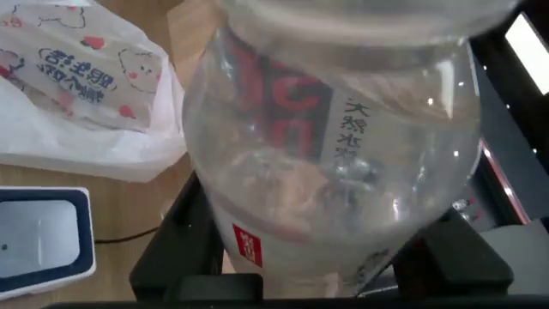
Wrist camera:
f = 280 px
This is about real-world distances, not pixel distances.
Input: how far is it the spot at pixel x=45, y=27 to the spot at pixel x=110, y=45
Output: about 67 mm
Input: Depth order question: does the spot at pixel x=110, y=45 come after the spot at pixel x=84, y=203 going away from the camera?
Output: yes
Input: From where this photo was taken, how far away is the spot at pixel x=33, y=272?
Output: about 245 mm
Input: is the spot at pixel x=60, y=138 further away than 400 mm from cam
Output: no
